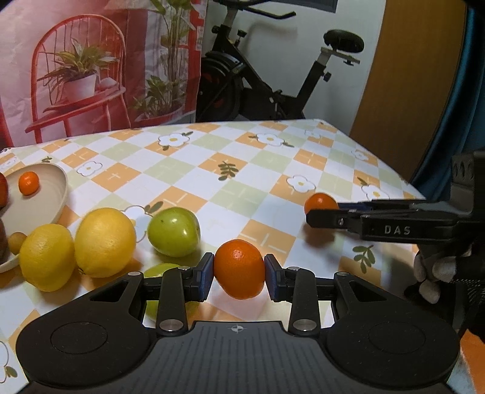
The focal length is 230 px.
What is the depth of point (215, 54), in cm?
110.8
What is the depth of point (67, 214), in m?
0.219
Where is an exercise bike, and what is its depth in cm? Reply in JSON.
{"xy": [262, 102], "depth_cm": 119.4}
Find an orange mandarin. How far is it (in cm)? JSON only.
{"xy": [239, 268], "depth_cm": 13.5}
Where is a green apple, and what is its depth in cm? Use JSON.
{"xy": [173, 232], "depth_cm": 18.1}
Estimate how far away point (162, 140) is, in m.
0.376
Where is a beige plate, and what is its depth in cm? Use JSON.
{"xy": [45, 200], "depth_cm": 22.0}
